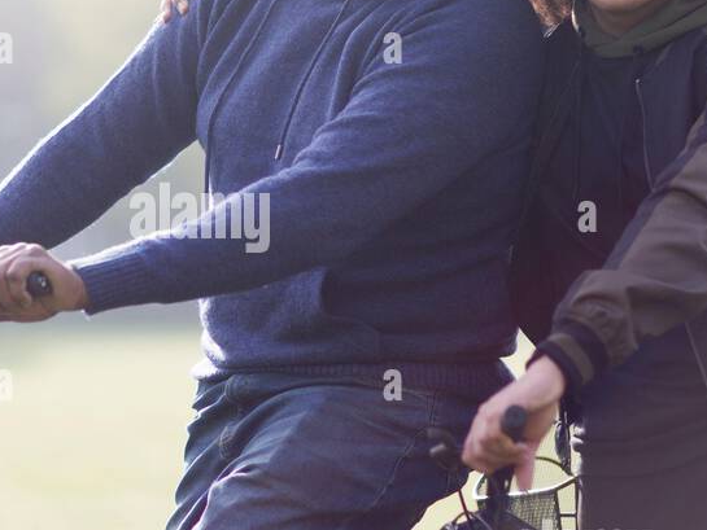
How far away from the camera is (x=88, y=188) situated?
3609 mm

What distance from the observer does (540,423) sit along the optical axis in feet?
9.07

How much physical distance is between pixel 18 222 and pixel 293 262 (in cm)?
79

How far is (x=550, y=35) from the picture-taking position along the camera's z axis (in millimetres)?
3437

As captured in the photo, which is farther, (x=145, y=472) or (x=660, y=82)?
(x=145, y=472)

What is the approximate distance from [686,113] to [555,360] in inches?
25.5

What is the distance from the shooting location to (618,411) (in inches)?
130

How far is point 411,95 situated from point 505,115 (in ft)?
0.67

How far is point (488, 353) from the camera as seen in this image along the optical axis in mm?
3318

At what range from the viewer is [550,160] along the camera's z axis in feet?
10.9

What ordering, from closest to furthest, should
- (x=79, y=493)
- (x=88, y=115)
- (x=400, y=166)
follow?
(x=400, y=166), (x=88, y=115), (x=79, y=493)

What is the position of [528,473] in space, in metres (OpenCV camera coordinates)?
(0.29, 0.34, 2.97)

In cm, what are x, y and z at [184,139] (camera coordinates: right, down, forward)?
(-35, -26, 372)

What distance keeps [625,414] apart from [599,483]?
15 cm

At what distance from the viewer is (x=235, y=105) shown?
3.44 meters

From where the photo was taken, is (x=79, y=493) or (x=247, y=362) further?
(x=79, y=493)

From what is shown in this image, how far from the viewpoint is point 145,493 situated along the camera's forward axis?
49.2ft

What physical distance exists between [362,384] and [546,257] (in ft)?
1.44

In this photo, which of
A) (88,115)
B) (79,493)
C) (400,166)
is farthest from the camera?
(79,493)

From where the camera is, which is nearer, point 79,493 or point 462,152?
point 462,152

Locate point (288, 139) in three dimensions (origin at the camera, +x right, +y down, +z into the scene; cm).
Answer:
(-12, -24, 334)

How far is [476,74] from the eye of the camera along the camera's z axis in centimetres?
320

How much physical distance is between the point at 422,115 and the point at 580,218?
390 mm
